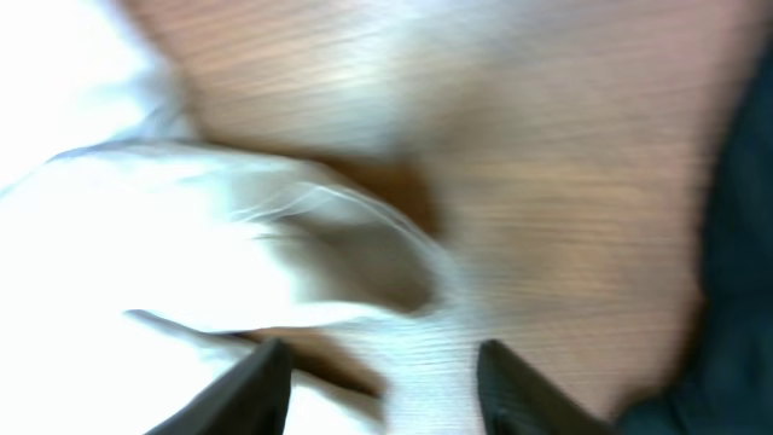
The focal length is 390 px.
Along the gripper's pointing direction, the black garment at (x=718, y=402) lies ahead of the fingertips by 5.5 centimeters.
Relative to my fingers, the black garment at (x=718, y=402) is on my right.
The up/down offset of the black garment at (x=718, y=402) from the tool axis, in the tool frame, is 7.9 centimeters down.
